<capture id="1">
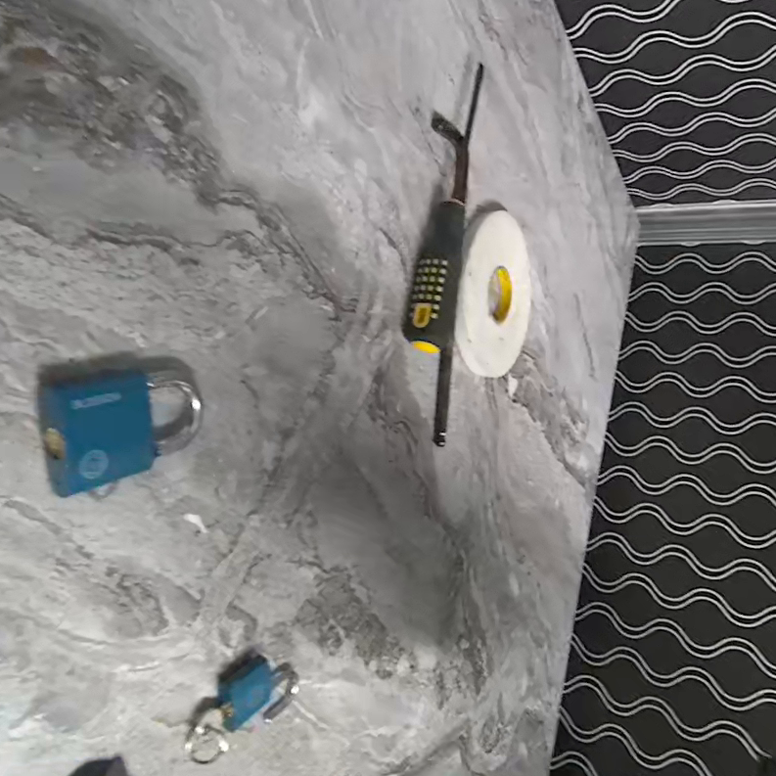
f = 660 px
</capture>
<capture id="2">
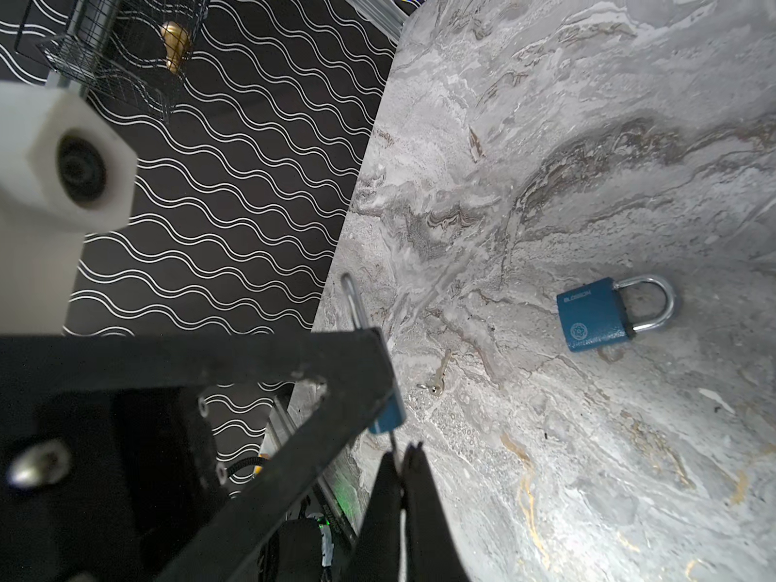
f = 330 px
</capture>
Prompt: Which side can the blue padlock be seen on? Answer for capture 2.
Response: right

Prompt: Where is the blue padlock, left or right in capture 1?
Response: left

